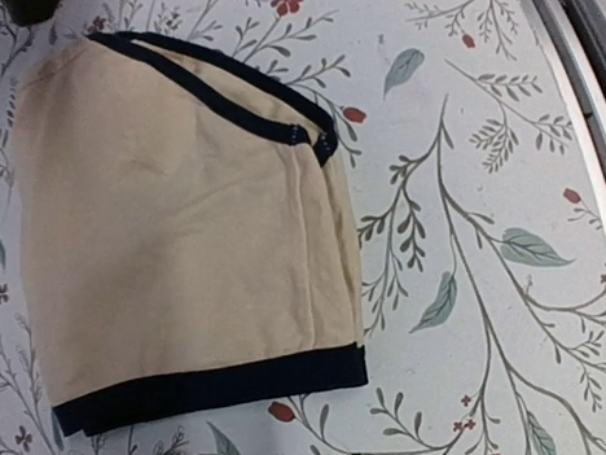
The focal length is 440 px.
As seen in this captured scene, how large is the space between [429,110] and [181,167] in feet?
0.38

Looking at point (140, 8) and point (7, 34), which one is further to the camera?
point (7, 34)

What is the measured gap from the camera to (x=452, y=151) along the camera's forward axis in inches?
7.19

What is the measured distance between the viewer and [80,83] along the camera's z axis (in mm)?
226

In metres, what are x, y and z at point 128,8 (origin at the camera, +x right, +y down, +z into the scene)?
(-0.105, -0.136, 0.235)

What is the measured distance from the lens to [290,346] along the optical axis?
176 millimetres

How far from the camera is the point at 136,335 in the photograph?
0.19 m

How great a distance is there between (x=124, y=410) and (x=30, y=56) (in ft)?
0.77

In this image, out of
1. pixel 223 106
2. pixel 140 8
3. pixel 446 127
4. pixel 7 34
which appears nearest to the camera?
pixel 446 127

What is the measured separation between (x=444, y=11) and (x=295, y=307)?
0.531 ft

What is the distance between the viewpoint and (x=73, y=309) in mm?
199

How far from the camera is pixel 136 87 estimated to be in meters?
0.22

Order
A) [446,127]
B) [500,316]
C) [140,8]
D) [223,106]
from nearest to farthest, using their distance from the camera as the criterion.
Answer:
1. [500,316]
2. [446,127]
3. [223,106]
4. [140,8]

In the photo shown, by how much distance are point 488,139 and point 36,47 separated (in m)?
0.28

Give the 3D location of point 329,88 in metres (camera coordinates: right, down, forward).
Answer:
(0.013, -0.064, 0.199)

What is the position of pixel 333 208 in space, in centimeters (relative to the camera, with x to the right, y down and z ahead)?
(1.3, -0.8, 18.7)

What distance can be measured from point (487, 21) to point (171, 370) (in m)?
0.23

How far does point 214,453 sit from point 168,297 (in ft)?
0.24

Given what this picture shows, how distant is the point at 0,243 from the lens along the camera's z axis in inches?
8.54

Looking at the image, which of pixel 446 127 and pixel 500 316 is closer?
pixel 500 316

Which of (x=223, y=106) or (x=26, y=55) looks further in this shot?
(x=26, y=55)

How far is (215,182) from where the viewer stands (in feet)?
0.65

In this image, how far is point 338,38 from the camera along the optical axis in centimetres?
20.4
